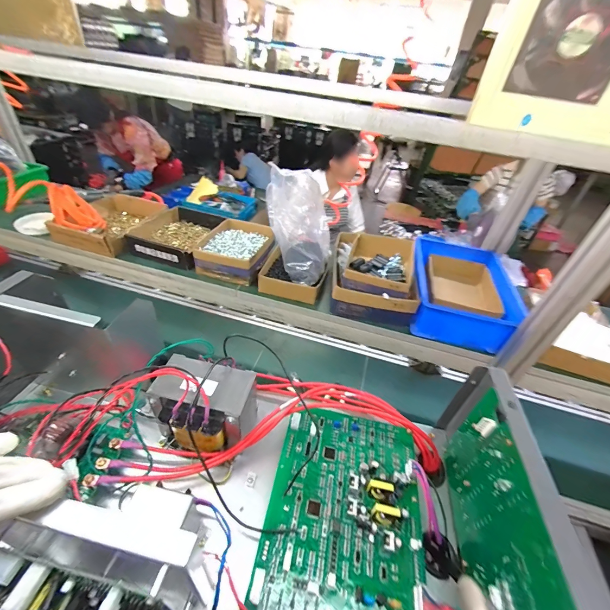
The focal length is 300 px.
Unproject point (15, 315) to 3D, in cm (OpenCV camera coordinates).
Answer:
(-32.7, 1.2, 34.1)

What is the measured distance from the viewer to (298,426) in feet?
1.35

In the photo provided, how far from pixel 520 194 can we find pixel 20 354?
962 millimetres

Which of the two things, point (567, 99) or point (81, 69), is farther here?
point (81, 69)

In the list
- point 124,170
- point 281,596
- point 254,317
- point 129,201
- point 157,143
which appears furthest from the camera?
point 124,170

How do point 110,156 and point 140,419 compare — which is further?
point 110,156

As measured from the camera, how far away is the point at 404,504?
0.36 metres

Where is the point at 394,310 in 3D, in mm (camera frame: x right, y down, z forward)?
(180, 10, 606)

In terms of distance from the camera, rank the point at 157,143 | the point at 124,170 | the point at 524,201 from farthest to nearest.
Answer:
the point at 124,170 > the point at 157,143 > the point at 524,201

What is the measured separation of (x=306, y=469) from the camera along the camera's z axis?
0.37 meters

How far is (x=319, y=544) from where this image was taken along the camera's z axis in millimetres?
317

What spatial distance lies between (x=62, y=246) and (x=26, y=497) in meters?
0.74

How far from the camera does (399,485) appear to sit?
0.36 m

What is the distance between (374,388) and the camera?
1.12m

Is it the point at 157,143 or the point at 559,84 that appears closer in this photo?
the point at 559,84

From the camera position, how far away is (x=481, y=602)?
23.0cm

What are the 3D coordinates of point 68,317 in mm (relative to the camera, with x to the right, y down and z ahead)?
(-271, 14, 345)

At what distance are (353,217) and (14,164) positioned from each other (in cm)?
158.4

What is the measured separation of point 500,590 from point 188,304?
130.2 cm

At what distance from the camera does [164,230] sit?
81.1 centimetres

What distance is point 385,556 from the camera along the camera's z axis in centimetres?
31.5

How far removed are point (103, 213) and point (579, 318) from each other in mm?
1233

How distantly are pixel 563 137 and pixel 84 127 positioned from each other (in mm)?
2277
